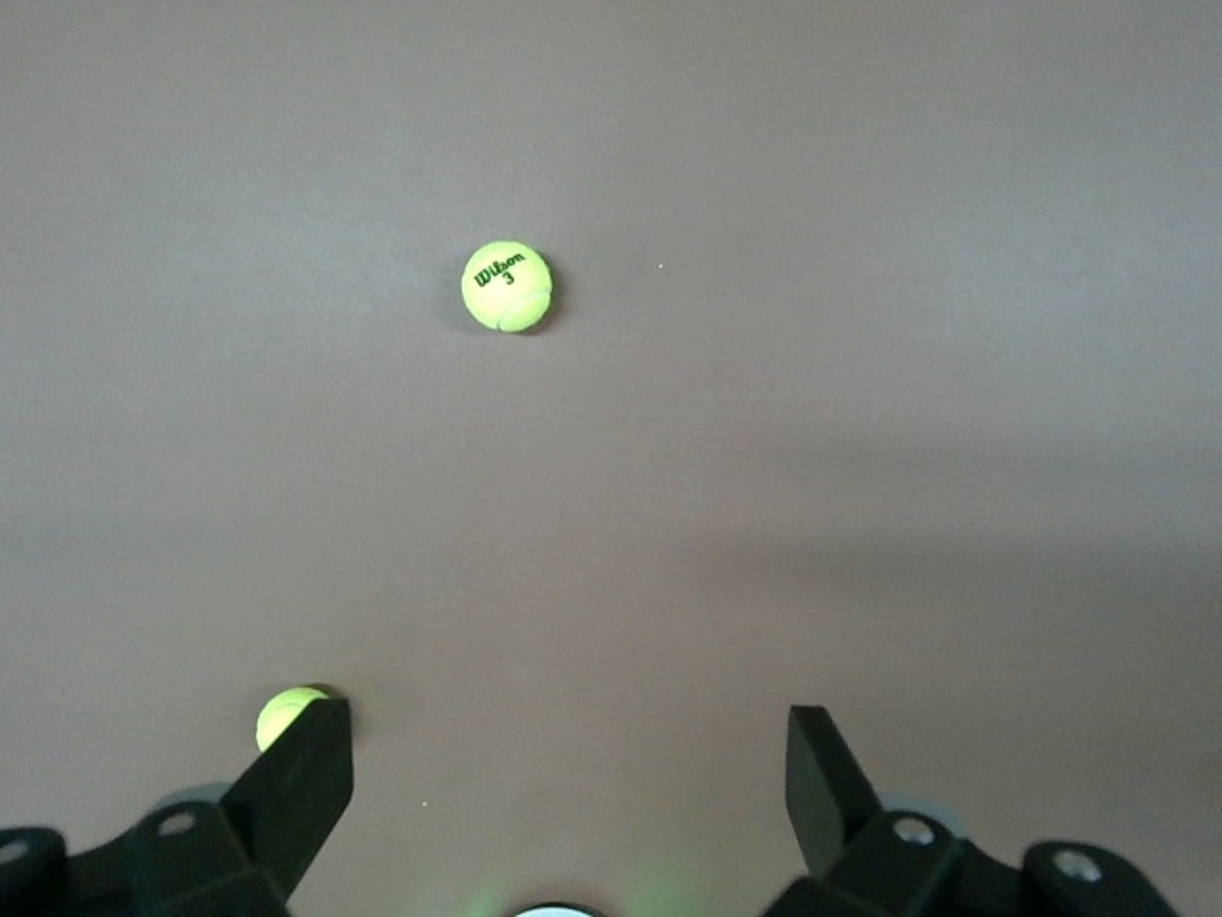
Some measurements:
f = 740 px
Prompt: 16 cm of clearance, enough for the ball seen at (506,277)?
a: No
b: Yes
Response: b: Yes

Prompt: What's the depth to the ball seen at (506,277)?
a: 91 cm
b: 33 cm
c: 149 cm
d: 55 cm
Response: d: 55 cm

